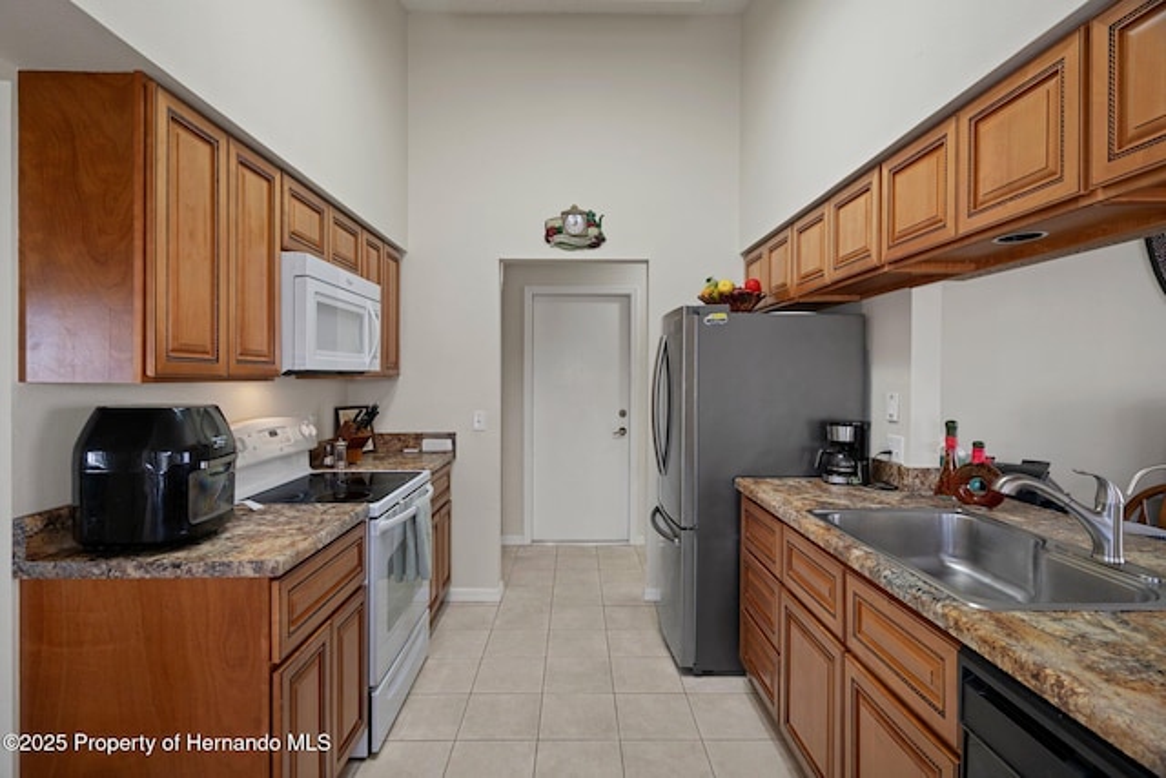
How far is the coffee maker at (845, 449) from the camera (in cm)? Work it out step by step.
Edges: (842, 420), (842, 485)
Real size ≈ 26.8 cm
Size in the image = 485 - 420 = 65 px
Focal length ≈ 570 px
Distance from the camera = focal length · real size / size in the image = 570 · 26.8 / 65 = 235.0 cm
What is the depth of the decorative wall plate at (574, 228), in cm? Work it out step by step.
Edges: (543, 227), (603, 227)
Real size ≈ 35.9 cm
Size in the image = 603 - 543 = 60 px
Distance from the camera = focal length · real size / size in the image = 570 · 35.9 / 60 = 341.1 cm
